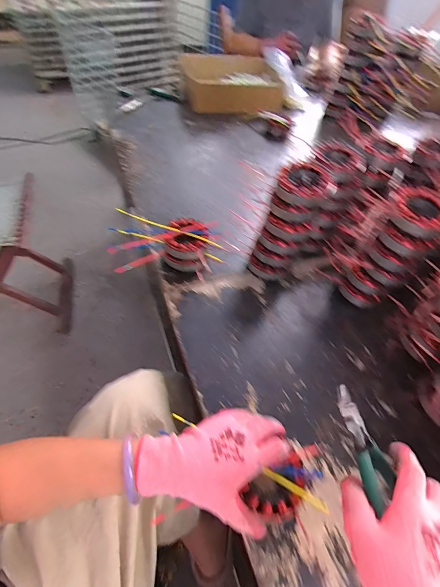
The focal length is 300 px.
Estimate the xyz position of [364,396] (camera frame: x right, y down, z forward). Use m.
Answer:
(0.220, 0.156, 0.458)

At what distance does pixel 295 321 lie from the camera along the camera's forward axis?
540 millimetres

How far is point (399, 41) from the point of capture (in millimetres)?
920

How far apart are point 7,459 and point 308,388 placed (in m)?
0.388

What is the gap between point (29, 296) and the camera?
104.3cm

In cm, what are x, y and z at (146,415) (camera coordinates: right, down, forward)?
(-10.2, 17.0, 42.1)

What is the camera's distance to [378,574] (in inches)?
8.17

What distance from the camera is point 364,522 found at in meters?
0.234

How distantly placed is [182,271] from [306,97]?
0.943 meters

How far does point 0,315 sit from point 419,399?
1.300 meters

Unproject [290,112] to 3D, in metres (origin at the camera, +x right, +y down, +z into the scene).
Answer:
(0.263, -0.679, 1.134)

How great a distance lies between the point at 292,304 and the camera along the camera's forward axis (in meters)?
0.560

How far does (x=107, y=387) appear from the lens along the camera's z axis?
0.444m

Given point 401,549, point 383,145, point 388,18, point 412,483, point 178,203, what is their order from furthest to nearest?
1. point 388,18
2. point 178,203
3. point 383,145
4. point 412,483
5. point 401,549

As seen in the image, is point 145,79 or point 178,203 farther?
point 145,79

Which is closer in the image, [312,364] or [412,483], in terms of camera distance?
[412,483]

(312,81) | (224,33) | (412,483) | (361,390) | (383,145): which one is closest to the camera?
(412,483)

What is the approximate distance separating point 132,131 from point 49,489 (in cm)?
100.6

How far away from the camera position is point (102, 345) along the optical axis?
1.132 metres

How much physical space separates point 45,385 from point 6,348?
0.210m

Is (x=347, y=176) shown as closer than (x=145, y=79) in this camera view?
Yes

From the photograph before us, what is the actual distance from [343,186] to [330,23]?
4.327 feet

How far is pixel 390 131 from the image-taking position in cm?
110.5
